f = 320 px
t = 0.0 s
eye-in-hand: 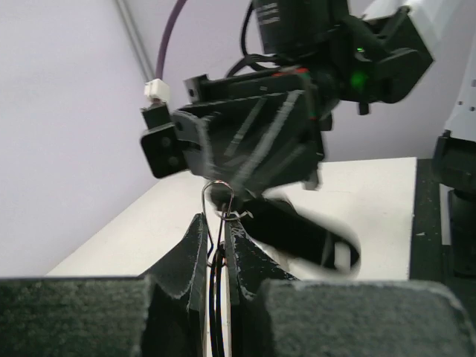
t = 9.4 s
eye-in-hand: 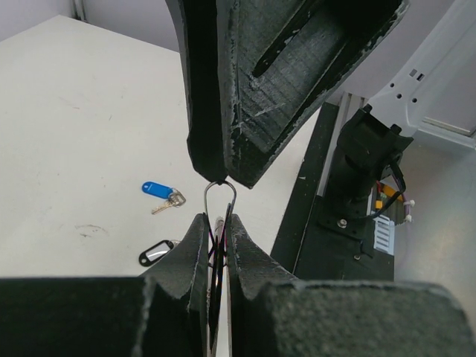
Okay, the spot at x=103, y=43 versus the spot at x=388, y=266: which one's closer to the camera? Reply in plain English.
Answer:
That would be the spot at x=388, y=266.
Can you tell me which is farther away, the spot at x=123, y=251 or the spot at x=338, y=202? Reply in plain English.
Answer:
The spot at x=338, y=202 sits farther back.
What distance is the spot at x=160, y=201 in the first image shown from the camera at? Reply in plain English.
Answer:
85.9 centimetres from the camera.
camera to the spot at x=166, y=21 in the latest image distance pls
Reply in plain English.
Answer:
I'd estimate 75.3 centimetres.
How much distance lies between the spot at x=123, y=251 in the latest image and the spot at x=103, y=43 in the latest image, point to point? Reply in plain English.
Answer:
Looks like 55.0 centimetres.
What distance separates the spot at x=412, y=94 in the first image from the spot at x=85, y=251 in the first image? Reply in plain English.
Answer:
Around 80.6 centimetres.
